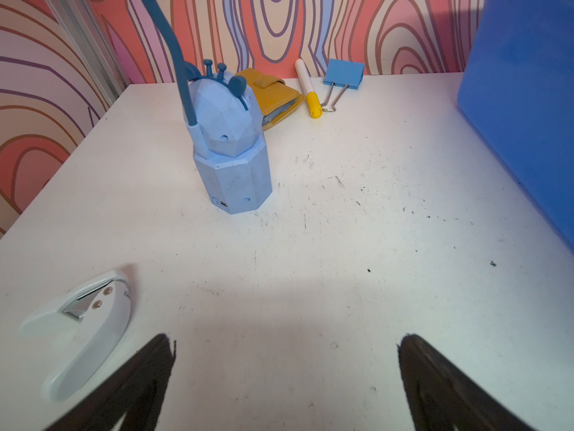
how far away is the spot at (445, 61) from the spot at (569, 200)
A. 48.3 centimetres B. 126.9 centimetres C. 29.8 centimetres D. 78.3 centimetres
C. 29.8 centimetres
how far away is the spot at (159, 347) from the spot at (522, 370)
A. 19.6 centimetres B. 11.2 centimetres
A. 19.6 centimetres
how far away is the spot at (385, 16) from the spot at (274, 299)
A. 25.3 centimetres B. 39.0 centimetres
B. 39.0 centimetres
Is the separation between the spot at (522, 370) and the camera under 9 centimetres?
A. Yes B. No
B. No
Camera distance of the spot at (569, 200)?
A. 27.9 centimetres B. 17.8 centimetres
B. 17.8 centimetres
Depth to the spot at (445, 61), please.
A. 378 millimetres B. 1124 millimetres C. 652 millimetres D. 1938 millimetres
A. 378 millimetres
